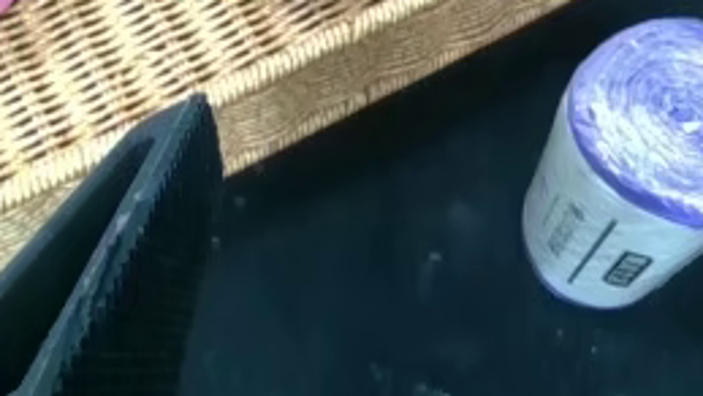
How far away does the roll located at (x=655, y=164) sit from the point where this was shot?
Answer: Around 234 mm.
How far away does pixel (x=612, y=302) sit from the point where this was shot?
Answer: Around 320 mm.
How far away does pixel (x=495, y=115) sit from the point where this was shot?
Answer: Around 362 mm.
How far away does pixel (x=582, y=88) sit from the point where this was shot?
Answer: Around 243 mm.
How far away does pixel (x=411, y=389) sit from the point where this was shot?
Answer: Around 326 mm.
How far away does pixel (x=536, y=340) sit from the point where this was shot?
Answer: Around 331 mm.
